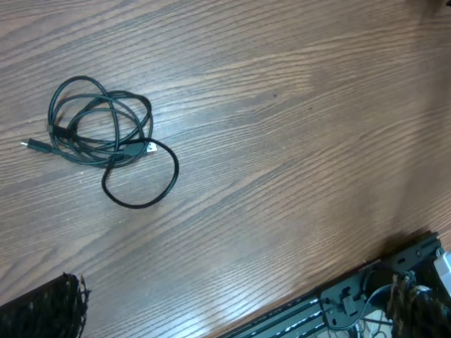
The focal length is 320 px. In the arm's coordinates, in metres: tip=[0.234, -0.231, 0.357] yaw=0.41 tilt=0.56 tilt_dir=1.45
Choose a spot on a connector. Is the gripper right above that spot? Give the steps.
Connector: at (34, 144)
Spot straight below the gripper: (159, 208)
Gap right in the picture ≈ -0.153 m
Gap up in the picture ≈ 0.081 m
Picture right, in the arm's axes = (cos(yaw), sin(yaw)) = (cos(0.41), sin(0.41)) = (0.917, 0.399)
Picture up, in the arm's axes = (-sin(yaw), cos(yaw)) = (-0.399, 0.917)
Move = gap right · picture right + gap up · picture up = -0.153 · (0.917, 0.399) + 0.081 · (-0.399, 0.917) = (-0.173, 0.013) m
Target = tip + move = (0.234, -0.231) + (-0.173, 0.013) = (0.061, -0.218) m
Length of the move = √((-0.173)² + 0.013²) = 0.173 m
Lined up (within 0.02 m)? 0.173 ≥ 0.02, so no
